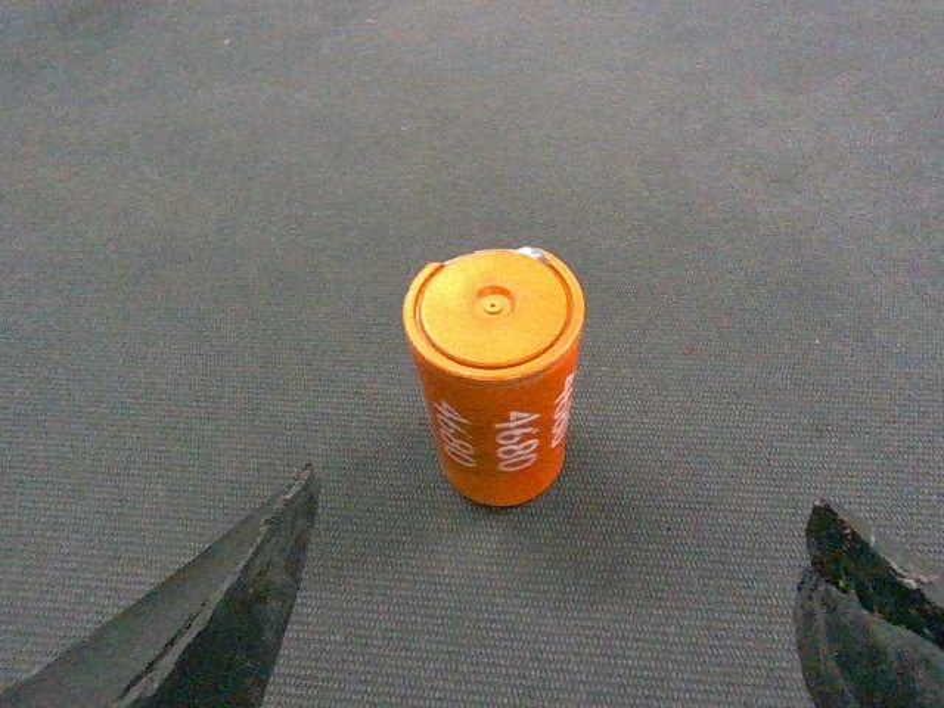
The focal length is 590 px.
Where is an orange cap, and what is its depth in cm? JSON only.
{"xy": [494, 376], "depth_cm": 14.1}
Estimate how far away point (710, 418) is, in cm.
22.2
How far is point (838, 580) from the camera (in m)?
0.09
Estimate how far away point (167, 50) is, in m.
0.43
